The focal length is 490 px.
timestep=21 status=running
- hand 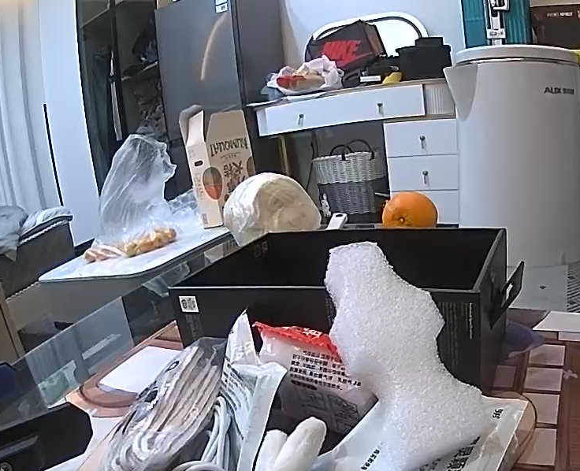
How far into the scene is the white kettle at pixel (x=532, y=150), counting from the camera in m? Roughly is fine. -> 0.4
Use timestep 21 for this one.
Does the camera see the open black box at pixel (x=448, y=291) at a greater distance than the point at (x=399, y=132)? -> no
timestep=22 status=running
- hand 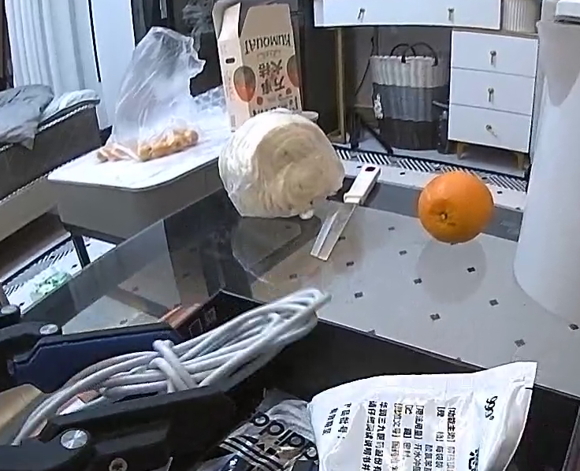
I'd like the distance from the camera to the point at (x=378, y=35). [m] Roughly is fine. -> 2.3
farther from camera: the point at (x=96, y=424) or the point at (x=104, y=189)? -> point at (x=104, y=189)
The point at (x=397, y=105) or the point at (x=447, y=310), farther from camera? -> point at (x=397, y=105)
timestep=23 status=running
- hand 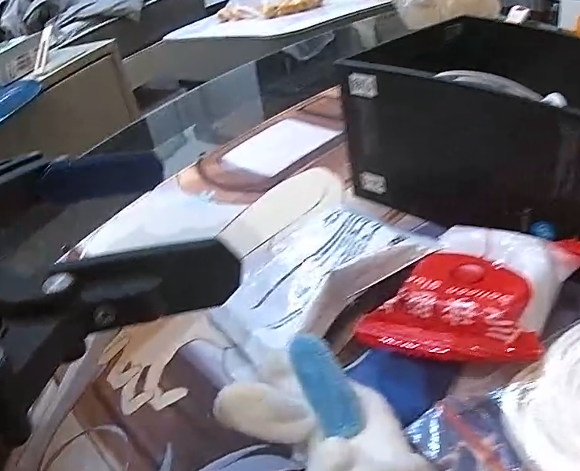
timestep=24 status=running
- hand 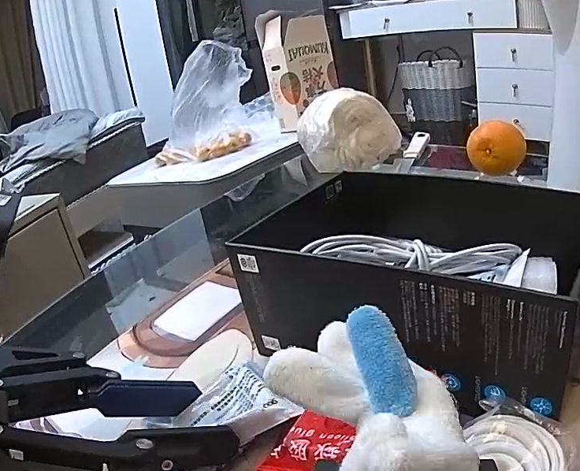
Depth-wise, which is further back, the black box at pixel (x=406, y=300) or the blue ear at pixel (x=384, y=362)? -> black box
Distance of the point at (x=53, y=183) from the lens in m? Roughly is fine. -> 1.7
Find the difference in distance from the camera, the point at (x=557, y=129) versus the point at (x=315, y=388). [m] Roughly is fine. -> 0.3
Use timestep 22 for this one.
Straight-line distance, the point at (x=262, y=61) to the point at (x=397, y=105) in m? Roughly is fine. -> 1.0
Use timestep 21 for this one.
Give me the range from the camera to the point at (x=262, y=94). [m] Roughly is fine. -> 2.5
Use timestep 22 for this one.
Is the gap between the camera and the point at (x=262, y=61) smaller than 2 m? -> yes
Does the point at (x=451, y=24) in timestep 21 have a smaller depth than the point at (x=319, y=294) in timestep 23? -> no
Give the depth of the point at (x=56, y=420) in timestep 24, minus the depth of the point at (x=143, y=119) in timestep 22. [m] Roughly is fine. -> -0.9
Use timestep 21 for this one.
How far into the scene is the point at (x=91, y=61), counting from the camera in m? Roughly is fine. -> 2.9
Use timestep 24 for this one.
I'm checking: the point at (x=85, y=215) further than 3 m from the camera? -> no
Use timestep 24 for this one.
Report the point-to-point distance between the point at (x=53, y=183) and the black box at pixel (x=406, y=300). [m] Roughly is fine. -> 1.8
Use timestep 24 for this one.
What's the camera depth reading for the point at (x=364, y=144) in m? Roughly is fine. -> 0.6
